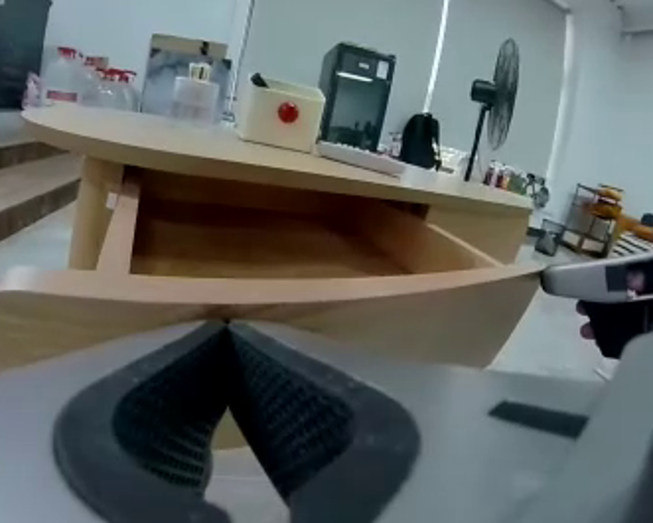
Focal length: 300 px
Input: closer to camera: the spot at pixel (257, 70) or the spot at pixel (229, 10)? Answer in a sentence.
Output: Depth-wise, of the spot at pixel (257, 70) and the spot at pixel (229, 10), the nearer is the spot at pixel (229, 10).
Input: Say the depth of the spot at pixel (156, 235). Answer in a sentence.
Output: Measured from the camera, the spot at pixel (156, 235) is 0.27 meters away.
Input: From the camera, how far is the spot at pixel (217, 18)? Answer in a sentence.
Output: In this image, the depth of the spot at pixel (217, 18) is roughly 1.66 meters.
Input: Which one is closer up, the spot at pixel (326, 113) or the spot at pixel (365, 170)? Answer in a sentence.
Output: When the spot at pixel (326, 113) and the spot at pixel (365, 170) are compared by distance to the camera, the closer is the spot at pixel (365, 170).
Input: How far off is the spot at pixel (427, 196) from whoever took this picture? Answer in a sentence.
Output: Looking through the camera, the spot at pixel (427, 196) is about 0.36 meters away.
